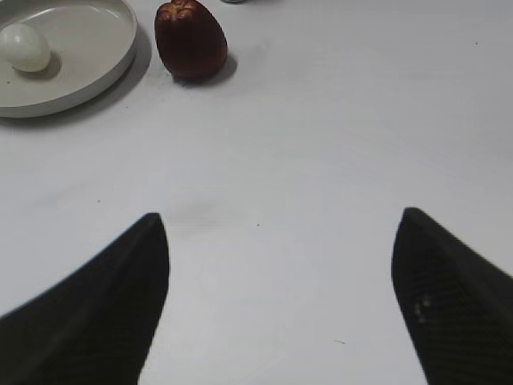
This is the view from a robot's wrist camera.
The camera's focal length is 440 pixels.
(1) How far does the plate located at (98, 55) lie from the point of view of this shot, in millimetres?
Solution: About 478 millimeters
(2) Determine how far the end effector tips are from the egg located at (24, 47). Measure in millimetres.
Solution: About 434 millimeters
(3) hmm, the plate located at (98, 55)... left of my hand or right?
Solution: Left
